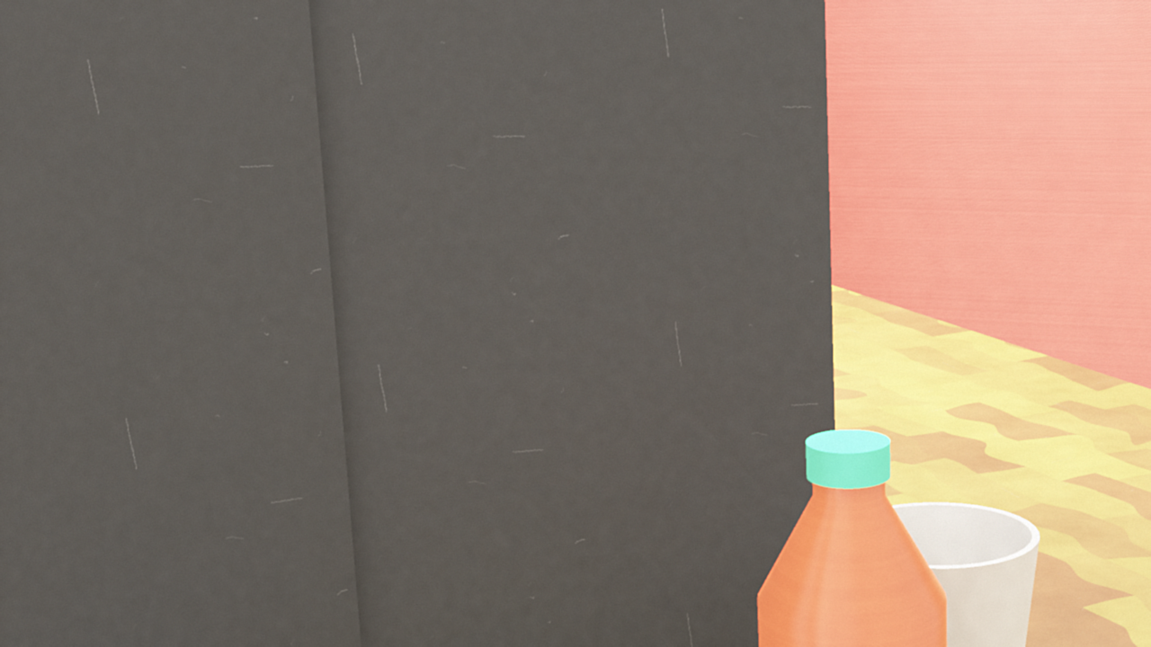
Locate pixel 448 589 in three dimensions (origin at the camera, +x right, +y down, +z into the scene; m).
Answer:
(-0.052, 0.109, 0.795)

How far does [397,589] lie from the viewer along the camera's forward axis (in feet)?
2.579

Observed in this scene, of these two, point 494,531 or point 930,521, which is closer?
point 494,531

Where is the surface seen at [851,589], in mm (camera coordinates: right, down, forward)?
(97, 93, 676)

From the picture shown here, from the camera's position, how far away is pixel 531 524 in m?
0.805

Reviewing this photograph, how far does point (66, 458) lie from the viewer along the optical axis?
0.693 meters

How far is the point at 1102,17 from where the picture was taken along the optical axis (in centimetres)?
375.3

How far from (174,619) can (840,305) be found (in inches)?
45.78

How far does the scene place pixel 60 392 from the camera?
2.258ft

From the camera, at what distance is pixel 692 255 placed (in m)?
0.811

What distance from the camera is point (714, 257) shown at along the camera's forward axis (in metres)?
0.815

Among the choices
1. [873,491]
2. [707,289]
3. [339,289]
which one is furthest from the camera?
[707,289]

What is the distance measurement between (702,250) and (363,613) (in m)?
0.206

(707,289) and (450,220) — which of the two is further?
(707,289)

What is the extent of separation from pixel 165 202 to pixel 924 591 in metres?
0.307

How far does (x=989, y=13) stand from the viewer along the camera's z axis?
12.623ft

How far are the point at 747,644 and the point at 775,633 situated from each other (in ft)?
0.560

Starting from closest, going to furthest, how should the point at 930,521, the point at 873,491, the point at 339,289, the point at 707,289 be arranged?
the point at 873,491
the point at 339,289
the point at 707,289
the point at 930,521

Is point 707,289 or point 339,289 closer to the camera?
point 339,289

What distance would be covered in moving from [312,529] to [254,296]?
9.7cm

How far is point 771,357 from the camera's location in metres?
0.835

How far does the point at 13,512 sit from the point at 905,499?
27.30 inches

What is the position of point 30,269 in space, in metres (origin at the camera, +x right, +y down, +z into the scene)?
(-0.191, -0.019, 0.675)
